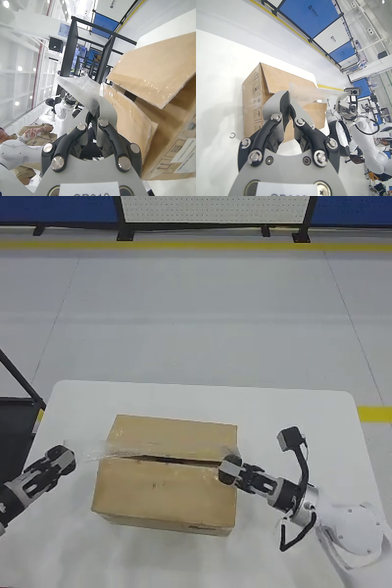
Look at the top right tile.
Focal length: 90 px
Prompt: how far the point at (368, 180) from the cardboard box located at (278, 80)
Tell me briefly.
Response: Straight line: 5.79 m.

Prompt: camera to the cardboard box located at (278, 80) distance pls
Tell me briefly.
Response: 0.27 m, roughly.

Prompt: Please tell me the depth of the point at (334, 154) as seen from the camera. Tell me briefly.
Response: I'd say 0.07 m.

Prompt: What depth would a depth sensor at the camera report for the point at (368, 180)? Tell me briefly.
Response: Roughly 3.48 m.

